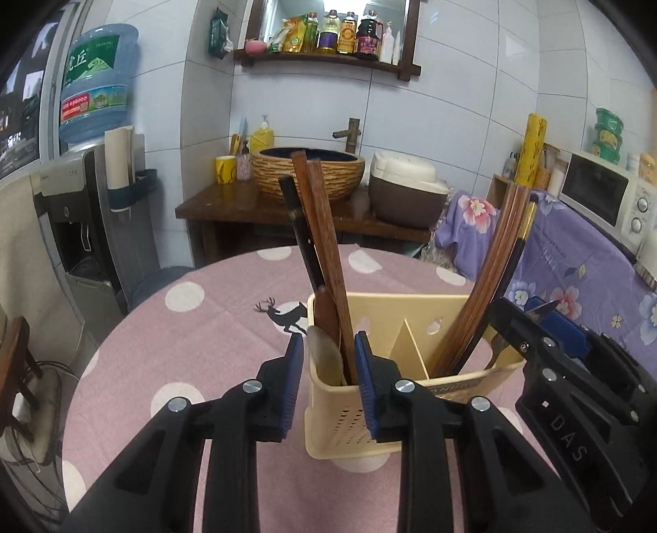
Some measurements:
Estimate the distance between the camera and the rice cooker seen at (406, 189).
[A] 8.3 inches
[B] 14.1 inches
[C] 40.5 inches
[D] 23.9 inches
D
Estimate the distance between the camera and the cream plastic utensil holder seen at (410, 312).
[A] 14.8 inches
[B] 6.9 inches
B
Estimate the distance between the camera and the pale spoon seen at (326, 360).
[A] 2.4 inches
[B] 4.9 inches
B
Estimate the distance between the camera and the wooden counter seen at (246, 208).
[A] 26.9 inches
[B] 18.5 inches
A
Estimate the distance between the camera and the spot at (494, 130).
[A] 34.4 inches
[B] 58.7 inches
A
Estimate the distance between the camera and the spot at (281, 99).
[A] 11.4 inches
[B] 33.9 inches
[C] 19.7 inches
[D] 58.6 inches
B
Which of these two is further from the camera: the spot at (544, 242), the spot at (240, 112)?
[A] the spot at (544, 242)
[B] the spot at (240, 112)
B
